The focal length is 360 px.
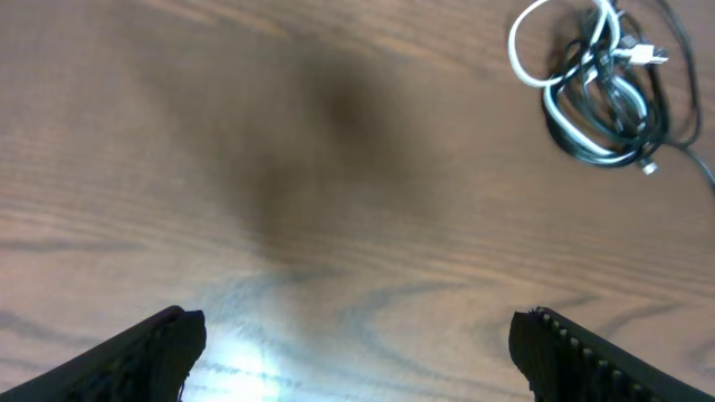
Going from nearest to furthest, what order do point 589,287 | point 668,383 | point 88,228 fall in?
point 668,383 → point 88,228 → point 589,287

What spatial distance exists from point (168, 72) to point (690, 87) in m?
0.489

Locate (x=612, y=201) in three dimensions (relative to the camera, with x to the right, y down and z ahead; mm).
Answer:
(227, 0, 324)

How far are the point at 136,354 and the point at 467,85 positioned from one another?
1.019 feet

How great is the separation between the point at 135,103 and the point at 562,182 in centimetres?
35.2

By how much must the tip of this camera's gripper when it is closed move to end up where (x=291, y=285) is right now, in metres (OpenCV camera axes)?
(-0.050, 0.027, 0.168)

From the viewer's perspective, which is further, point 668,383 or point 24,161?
point 24,161

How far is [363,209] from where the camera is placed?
0.927 feet

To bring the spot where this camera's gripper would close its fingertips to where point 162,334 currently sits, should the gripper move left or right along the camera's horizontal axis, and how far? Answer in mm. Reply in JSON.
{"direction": "left", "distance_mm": 45}

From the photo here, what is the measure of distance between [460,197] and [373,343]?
0.134 m

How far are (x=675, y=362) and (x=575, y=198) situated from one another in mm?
161

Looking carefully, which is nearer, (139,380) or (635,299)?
(139,380)

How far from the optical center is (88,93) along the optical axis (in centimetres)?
26.1

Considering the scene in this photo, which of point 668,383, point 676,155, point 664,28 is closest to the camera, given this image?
point 668,383

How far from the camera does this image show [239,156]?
0.272 m

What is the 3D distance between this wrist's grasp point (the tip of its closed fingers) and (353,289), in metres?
0.179

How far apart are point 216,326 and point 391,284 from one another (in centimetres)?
12.9

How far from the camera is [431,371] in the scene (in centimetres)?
27.1

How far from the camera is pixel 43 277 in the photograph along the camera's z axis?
23.7 centimetres

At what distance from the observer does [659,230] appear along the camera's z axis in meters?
0.327

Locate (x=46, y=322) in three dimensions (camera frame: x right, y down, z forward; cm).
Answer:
(-20.4, 7.8, 23.3)

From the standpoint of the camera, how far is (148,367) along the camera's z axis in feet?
0.261

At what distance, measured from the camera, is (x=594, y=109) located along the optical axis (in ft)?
1.110

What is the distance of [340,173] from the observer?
0.284 metres

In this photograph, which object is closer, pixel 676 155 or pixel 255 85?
pixel 255 85

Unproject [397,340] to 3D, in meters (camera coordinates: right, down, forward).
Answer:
(0.027, 0.103, 0.270)

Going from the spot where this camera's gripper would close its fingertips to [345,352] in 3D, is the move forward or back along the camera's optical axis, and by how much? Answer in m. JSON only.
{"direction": "forward", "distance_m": 0.167}
